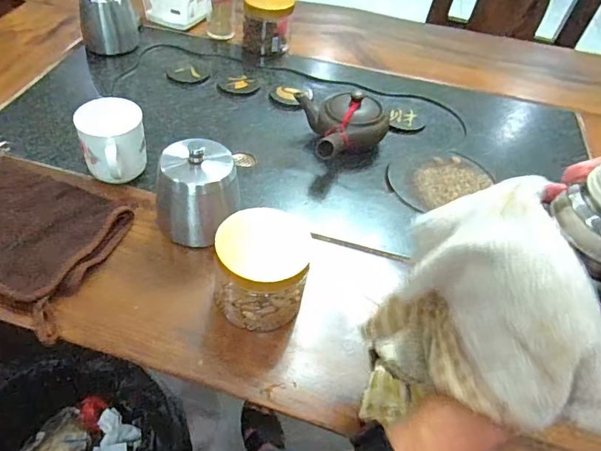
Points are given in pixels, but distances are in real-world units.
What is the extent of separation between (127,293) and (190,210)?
0.103 metres

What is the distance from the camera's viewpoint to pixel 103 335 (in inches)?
15.49

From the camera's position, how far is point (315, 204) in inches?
21.98

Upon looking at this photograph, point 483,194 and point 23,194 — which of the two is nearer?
point 483,194

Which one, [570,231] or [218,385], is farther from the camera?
[218,385]

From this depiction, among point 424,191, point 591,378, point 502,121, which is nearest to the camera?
point 591,378

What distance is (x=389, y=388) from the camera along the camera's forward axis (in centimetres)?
37.8

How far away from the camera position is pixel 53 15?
2.694 ft

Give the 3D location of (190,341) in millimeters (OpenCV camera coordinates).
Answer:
(-101, 106, 413)

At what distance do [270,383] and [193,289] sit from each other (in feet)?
0.411

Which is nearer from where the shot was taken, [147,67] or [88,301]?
[88,301]

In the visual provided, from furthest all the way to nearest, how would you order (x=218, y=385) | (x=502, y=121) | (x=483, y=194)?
(x=502, y=121), (x=218, y=385), (x=483, y=194)

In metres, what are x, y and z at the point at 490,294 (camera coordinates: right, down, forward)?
(0.106, 0.039, 0.270)

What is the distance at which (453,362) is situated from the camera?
28.4 centimetres

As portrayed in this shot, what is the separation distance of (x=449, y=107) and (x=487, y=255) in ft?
1.676

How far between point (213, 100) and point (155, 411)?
0.475m

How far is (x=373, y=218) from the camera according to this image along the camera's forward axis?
54.9 cm

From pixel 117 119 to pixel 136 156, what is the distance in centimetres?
4.7

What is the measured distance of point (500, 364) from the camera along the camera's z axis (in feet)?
0.861

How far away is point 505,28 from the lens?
1.372 m

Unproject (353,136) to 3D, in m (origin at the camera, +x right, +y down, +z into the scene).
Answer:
(0.066, -0.115, 0.605)

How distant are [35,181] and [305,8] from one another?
2.117ft

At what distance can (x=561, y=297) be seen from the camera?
0.825 ft
